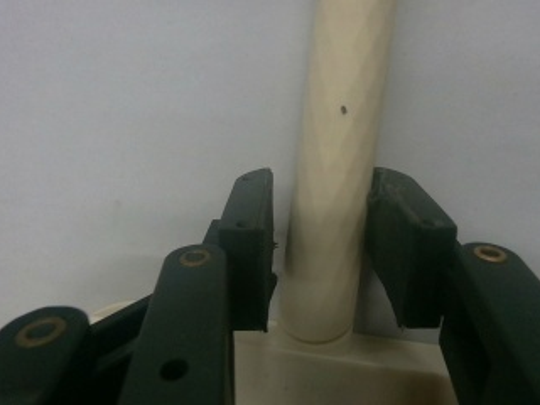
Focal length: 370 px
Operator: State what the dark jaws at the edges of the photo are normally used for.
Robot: They are used to grip and hold objects.
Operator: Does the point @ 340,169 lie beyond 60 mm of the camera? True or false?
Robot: True.
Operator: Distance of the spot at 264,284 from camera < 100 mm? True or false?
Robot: True.
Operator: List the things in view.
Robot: A dark two-jawed gripper, a cream cylindrical rod and a cream base at the rod's lower end are in view.
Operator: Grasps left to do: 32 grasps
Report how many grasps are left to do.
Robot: There are 32 grasps left to do.
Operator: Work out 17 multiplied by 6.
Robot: 102
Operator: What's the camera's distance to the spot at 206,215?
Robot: 116 mm.
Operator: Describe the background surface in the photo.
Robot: A plain, pale grey surface
